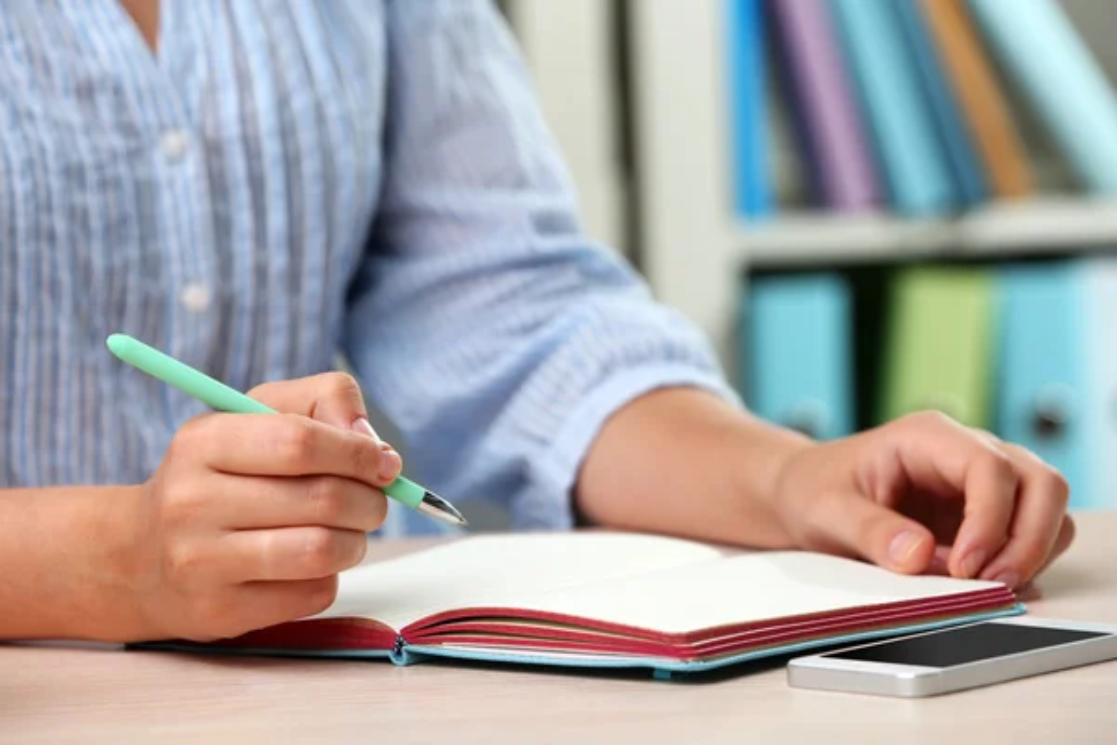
The object referred to as the mint green pen is roughly 0.13 m long.
The object referred to as the open notebook is roughly 0.29 m long.
The real-world width of the green binder located at (x=941, y=343) is close to 0.08 m.
In this image, the depth of the open notebook is roughly 0.84 m.
Measured across, the blue binder located at (x=1045, y=369) comes to 0.06 m.
